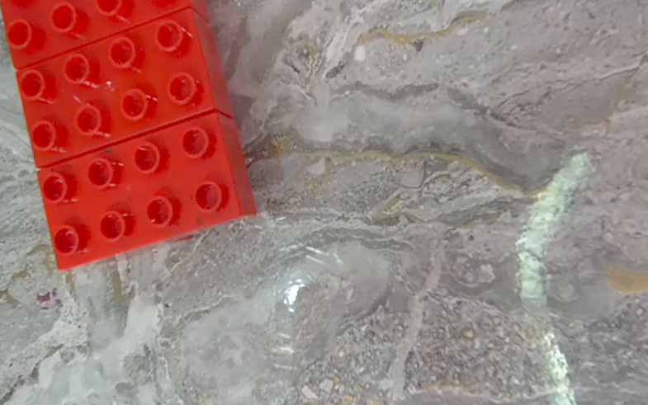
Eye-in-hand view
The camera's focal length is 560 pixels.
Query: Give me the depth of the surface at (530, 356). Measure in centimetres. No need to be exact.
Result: 20
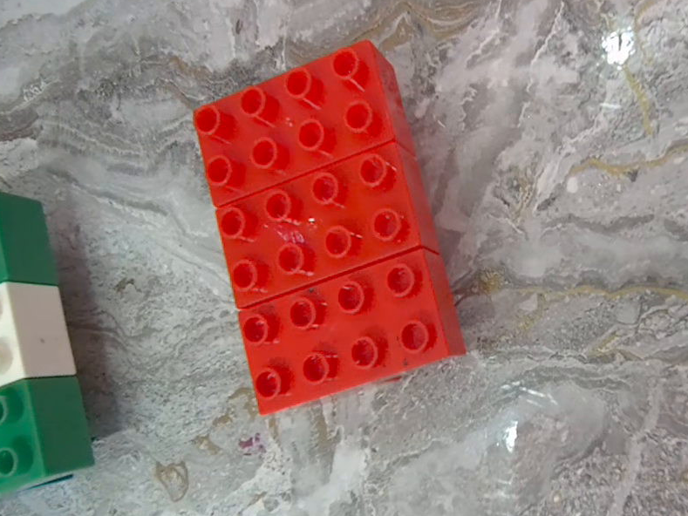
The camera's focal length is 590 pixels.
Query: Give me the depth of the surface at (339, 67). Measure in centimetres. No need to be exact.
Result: 20
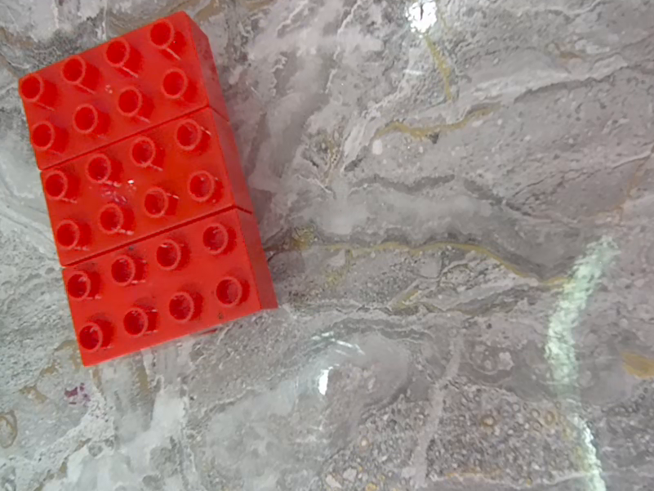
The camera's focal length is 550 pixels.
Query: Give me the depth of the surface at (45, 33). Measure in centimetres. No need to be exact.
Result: 24
